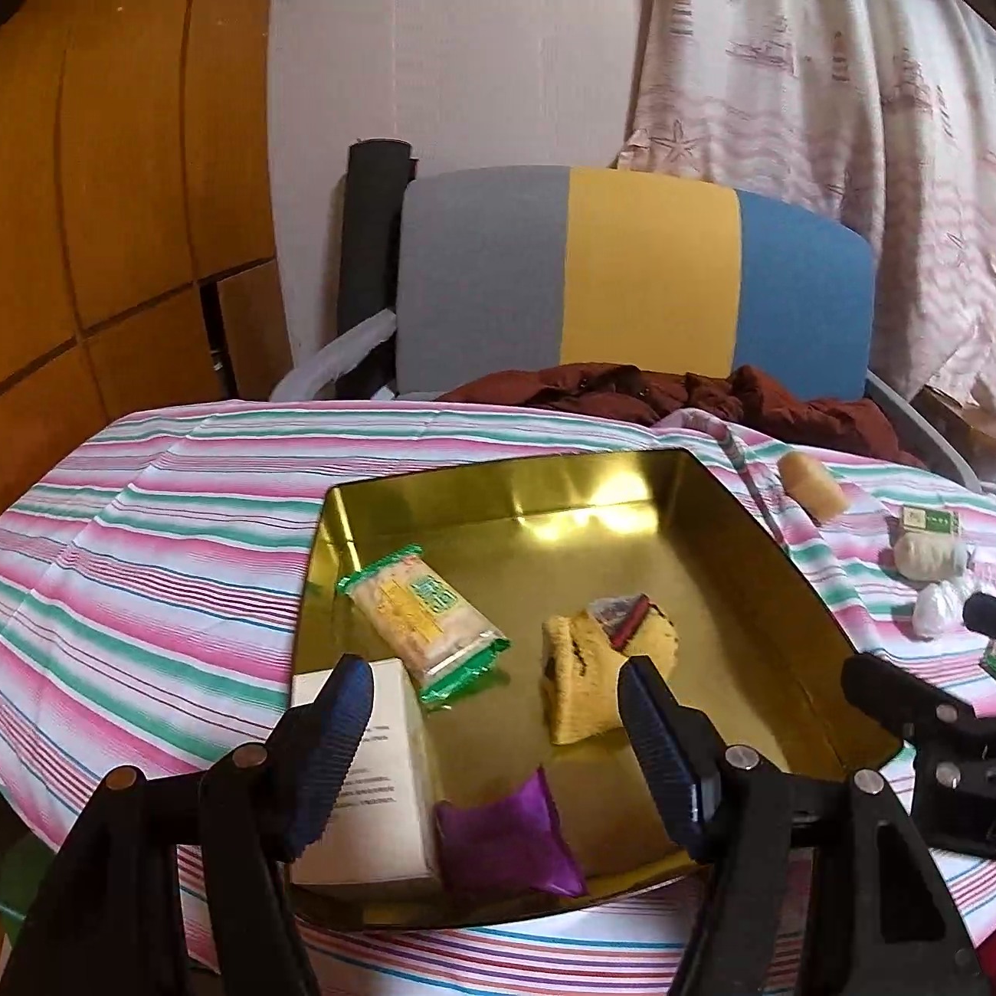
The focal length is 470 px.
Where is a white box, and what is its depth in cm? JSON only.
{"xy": [378, 774], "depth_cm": 15.6}
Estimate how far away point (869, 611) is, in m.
0.283
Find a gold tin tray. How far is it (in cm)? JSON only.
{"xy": [772, 581], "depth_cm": 25.8}
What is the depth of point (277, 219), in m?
1.108
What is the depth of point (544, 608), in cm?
29.7
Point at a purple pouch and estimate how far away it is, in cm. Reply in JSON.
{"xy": [505, 839], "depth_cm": 15.0}
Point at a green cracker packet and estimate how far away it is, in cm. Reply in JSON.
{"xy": [427, 621], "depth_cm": 26.0}
